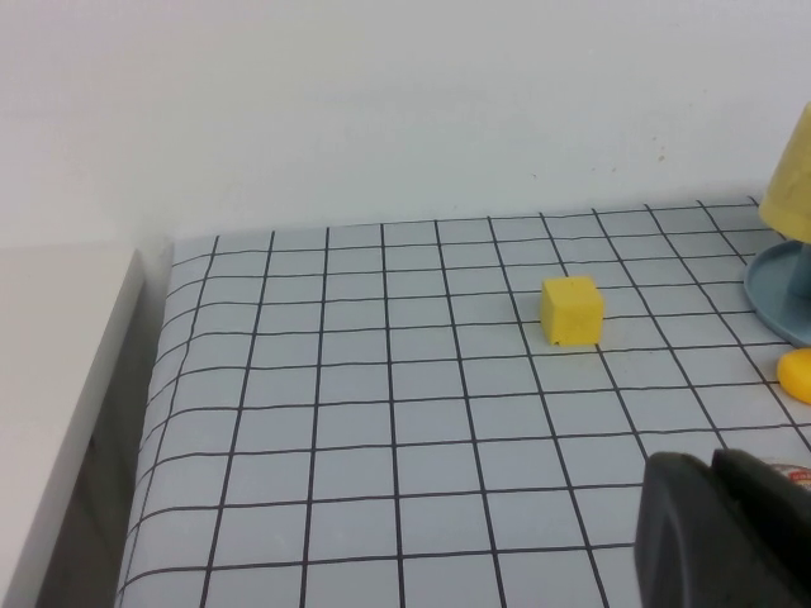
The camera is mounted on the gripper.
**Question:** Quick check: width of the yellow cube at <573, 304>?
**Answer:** 41 millimetres

